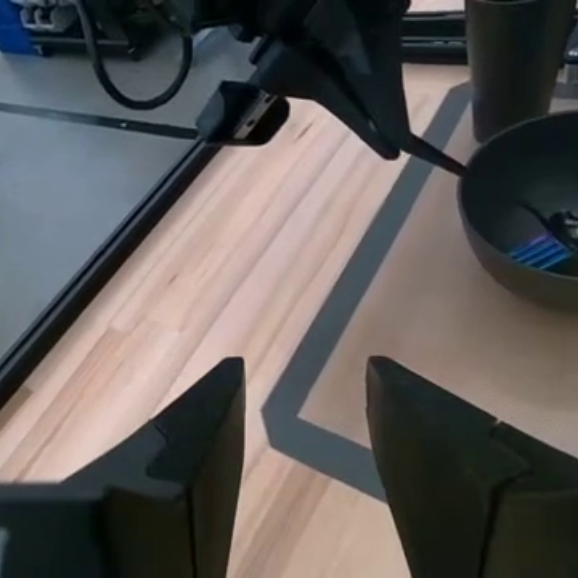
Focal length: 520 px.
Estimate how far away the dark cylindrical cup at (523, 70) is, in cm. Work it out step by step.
Physical size ≈ 6.2 cm
Opposite edges: (471, 70), (557, 70)
Size in pixels = 557 - 471 = 86 px
Distance = focal length × physical size / size in pixels = 520 × 6.2 / 86 = 37.5 cm
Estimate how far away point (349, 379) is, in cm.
35.6
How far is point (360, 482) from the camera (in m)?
0.311
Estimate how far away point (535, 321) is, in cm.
34.3
